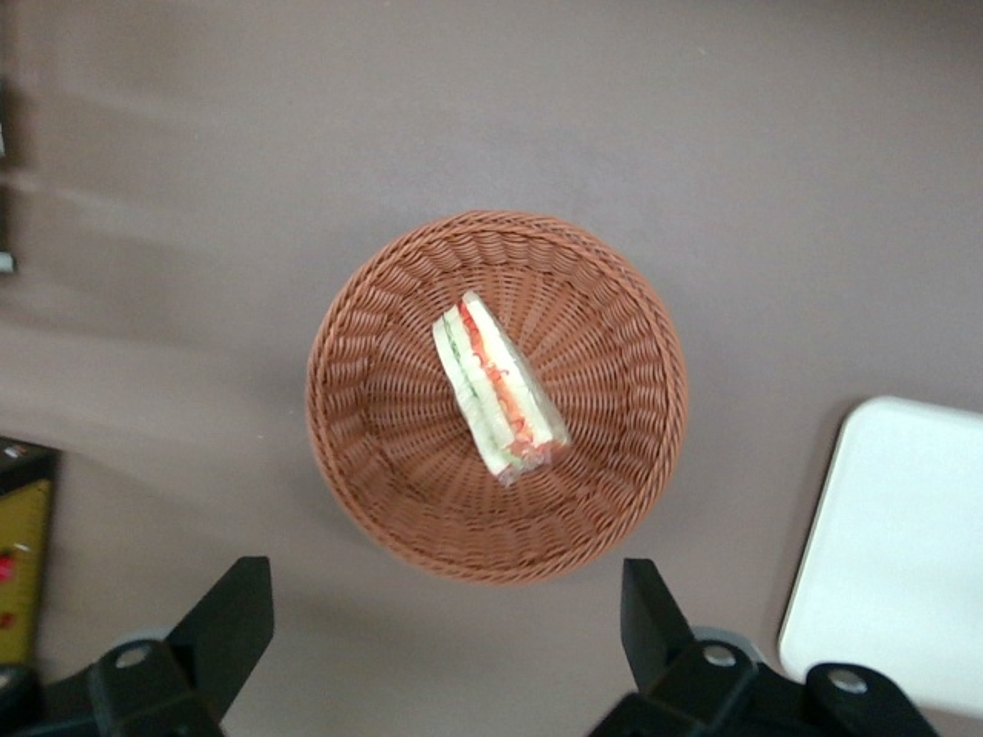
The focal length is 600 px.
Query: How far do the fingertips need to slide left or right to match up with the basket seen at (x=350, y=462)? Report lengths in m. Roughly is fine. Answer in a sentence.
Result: I'd say 0.10 meters to the left.
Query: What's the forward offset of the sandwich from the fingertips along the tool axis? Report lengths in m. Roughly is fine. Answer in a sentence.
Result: It's 0.25 meters.
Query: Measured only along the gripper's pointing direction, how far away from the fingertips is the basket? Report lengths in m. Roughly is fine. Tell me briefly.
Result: Approx. 0.31 meters.
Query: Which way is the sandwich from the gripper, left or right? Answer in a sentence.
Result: It's right for the sandwich.
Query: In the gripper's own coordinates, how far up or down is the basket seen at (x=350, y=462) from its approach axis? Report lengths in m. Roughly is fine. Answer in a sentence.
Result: Move the gripper 0.07 meters down.
